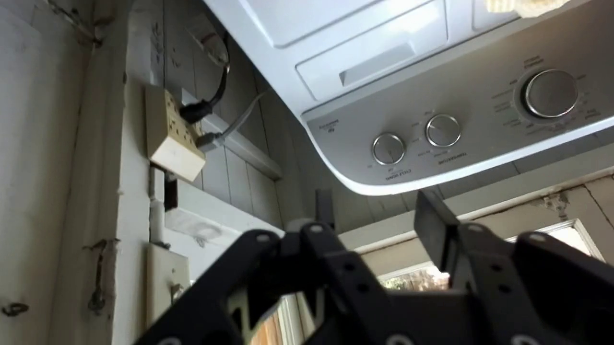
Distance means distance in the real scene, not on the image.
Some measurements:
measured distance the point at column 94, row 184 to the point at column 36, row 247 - 8.1 cm.
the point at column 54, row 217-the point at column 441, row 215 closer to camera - The point at column 441, row 215.
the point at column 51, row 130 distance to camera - 39.8 cm.
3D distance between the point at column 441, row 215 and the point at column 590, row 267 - 4.8 cm.
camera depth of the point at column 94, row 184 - 38.7 cm.
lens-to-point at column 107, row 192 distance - 38.0 cm.
